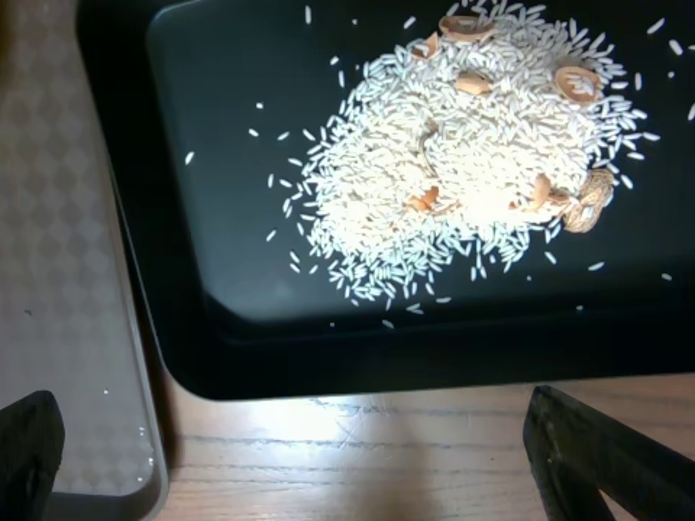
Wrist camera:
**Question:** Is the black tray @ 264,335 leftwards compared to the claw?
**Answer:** yes

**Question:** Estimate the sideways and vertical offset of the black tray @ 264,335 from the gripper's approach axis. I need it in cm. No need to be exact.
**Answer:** left 1 cm, down 7 cm

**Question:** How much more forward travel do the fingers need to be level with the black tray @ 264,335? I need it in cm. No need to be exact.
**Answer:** roughly 14 cm

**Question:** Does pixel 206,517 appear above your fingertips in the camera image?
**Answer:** no

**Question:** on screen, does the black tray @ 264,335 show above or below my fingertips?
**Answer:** above

